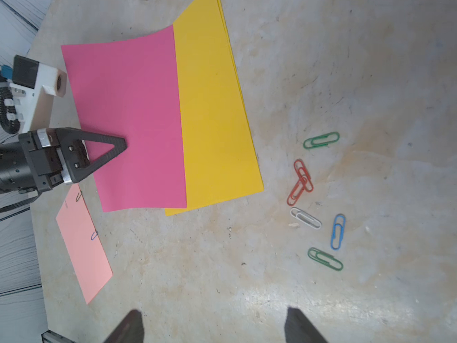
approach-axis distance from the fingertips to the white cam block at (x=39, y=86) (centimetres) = 21.5
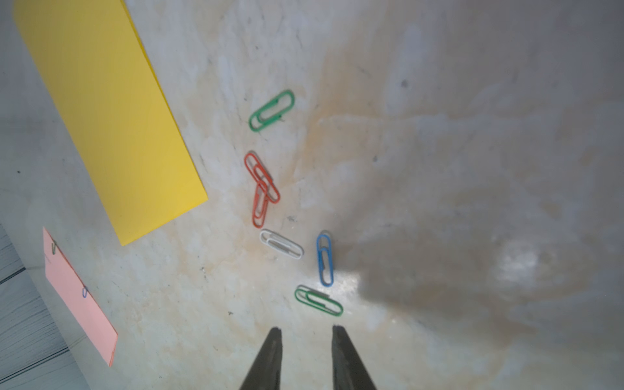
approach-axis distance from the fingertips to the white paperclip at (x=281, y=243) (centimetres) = 3.6
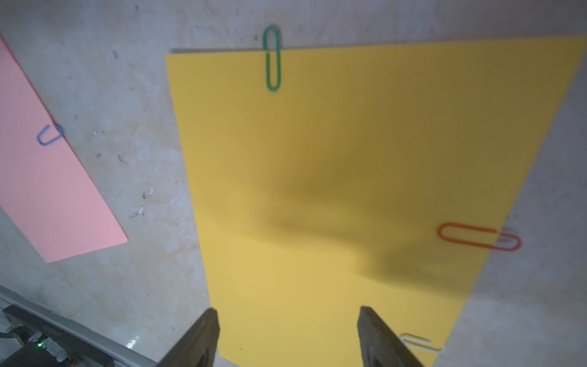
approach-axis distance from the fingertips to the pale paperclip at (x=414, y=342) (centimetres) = 0.7
